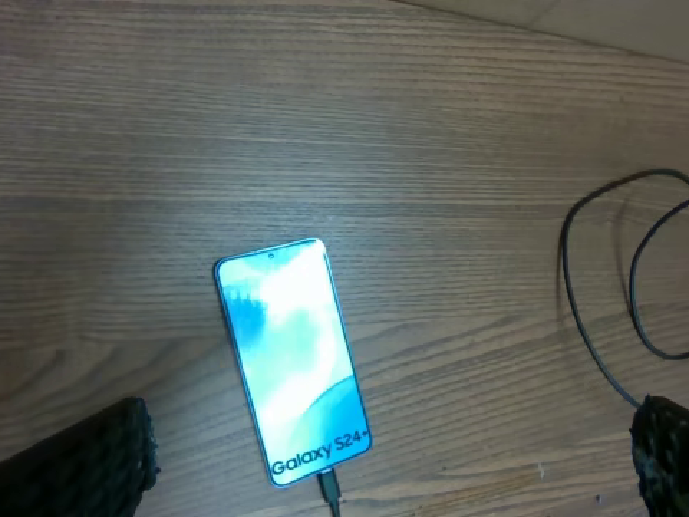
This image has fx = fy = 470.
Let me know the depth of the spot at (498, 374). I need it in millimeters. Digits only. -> 381
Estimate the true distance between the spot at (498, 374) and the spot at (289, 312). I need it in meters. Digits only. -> 0.186
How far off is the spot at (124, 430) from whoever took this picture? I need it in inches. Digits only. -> 3.1
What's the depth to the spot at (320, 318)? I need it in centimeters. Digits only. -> 32.7
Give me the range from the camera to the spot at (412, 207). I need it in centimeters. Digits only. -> 36.3
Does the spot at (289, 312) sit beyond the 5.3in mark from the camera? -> yes
